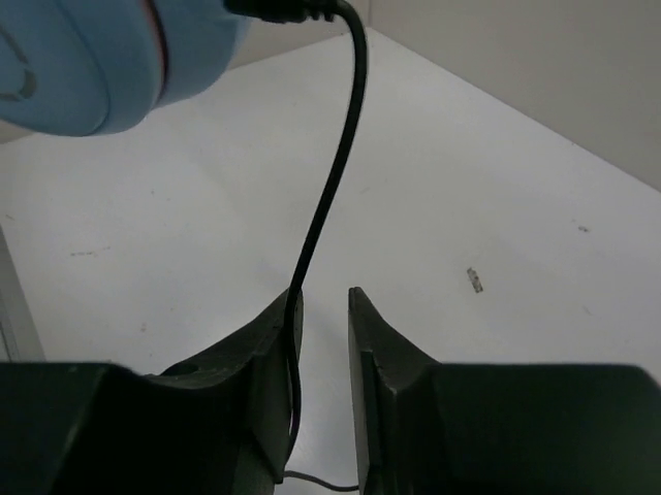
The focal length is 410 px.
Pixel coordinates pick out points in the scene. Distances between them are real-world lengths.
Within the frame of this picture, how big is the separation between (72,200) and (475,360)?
1.616ft

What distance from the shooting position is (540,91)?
593mm

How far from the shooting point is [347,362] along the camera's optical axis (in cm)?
37.0

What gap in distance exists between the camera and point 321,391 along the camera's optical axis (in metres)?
0.35

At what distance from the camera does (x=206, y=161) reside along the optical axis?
21.30 inches

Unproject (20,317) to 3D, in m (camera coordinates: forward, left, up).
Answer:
(0.392, 0.313, -0.071)

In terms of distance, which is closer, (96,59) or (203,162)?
(96,59)

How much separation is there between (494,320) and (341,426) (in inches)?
7.19

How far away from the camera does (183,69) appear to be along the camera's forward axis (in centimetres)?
8.5

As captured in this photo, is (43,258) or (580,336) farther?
(43,258)

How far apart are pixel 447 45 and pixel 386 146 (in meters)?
0.26

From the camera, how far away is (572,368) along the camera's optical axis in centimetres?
3.4

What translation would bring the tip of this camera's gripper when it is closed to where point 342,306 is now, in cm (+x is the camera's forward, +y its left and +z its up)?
(25.8, -0.9, -4.3)

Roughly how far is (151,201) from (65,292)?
140 millimetres

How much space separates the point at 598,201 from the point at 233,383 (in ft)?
1.88

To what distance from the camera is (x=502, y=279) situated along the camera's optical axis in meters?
0.43

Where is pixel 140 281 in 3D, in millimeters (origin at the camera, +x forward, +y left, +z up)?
(418, 206, -38)

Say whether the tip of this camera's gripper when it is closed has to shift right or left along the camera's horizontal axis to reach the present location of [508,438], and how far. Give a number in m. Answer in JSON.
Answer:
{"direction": "right", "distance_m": 0.018}

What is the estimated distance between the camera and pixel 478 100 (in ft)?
2.15

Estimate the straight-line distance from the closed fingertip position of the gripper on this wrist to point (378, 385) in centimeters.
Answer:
8.7

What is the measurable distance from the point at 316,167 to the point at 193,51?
0.46m

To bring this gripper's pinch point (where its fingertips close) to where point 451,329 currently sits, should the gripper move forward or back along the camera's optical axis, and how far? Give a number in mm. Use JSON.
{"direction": "forward", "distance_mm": 245}

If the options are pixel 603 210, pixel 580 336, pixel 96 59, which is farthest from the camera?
pixel 603 210

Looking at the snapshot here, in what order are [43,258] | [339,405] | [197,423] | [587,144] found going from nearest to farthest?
1. [197,423]
2. [339,405]
3. [43,258]
4. [587,144]

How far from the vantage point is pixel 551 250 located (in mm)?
461

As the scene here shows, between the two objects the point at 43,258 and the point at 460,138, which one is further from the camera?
the point at 460,138

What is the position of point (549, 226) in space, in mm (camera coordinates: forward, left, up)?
(484, -253, 22)
